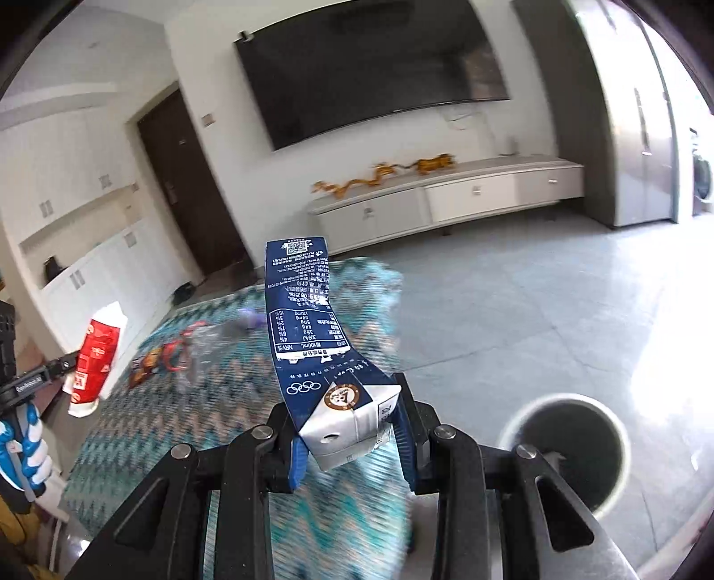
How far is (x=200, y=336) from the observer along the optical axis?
412 millimetres

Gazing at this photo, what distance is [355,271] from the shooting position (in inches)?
19.66

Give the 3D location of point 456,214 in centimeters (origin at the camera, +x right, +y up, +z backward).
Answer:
(57.4, 44.3, -147.8)

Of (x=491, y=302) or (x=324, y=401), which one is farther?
(x=491, y=302)

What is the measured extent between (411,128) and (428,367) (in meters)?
1.407

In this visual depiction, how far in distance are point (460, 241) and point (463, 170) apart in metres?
0.425

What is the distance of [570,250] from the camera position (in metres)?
1.134

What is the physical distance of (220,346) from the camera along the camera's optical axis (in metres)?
0.425

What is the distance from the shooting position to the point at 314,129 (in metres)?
1.437

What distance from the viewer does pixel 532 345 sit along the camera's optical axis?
768 mm

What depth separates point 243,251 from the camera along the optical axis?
8.276ft

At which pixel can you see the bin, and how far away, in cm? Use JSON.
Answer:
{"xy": [568, 451], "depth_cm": 35.8}

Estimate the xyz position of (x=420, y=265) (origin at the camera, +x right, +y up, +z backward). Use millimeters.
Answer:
(332, 128, -1406)

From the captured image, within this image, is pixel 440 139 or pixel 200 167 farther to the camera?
pixel 200 167

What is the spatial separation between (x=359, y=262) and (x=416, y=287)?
78.4 centimetres

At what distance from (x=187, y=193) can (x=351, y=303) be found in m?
2.648

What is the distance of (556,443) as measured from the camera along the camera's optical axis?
0.377 m

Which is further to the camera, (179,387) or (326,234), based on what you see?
(326,234)

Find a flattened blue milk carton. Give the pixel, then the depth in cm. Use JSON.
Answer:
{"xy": [308, 326], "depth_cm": 11.7}
